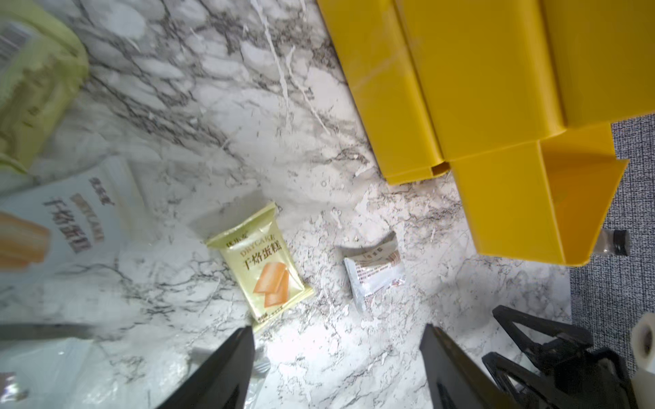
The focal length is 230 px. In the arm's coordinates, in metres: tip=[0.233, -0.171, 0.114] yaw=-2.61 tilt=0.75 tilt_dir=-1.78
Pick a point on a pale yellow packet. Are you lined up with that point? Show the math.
Pale yellow packet: at (265, 273)
Going straight down, the gripper lands at: (271, 286)
Offset right in the picture ≈ -0.005 m
Offset up in the picture ≈ 0.010 m
Picture right, in the arm's axes = (cos(yaw), sin(yaw)) = (cos(-2.61), sin(-2.61)) = (-0.862, -0.507)
Picture up, in the arm's axes = (-sin(yaw), cos(yaw)) = (0.507, -0.862)
Move = offset right × picture right + offset up × picture up = -0.005 × (-0.862, -0.507) + 0.010 × (0.507, -0.862) = (0.009, -0.006) m
Goal = tip + move = (0.233, -0.171) + (0.009, -0.006) = (0.242, -0.177) m
Length of the move = √(0.009² + (-0.006)²) = 0.011 m
Lined up (within 0.02 m)? 0.011 < 0.02, so yes
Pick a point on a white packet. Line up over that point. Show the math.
White packet: at (374, 273)
Going straight down, the gripper lands at: (271, 286)
Offset right in the picture ≈ 0.092 m
Offset up in the picture ≈ 0.000 m
Picture right, in the arm's axes = (cos(yaw), sin(yaw)) = (cos(-2.61), sin(-2.61)) = (-0.862, -0.507)
Picture up, in the arm's axes = (-sin(yaw), cos(yaw)) = (0.507, -0.862)
Move = offset right × picture right + offset up × picture up = 0.092 × (-0.862, -0.507) + 0.000 × (0.507, -0.862) = (-0.079, -0.047) m
Goal = tip + move = (0.233, -0.171) + (-0.079, -0.047) = (0.154, -0.218) m
Length of the move = √((-0.079)² + (-0.047)²) = 0.092 m
Already lined up (within 0.02 m)? 0.092 ≥ 0.02, so no
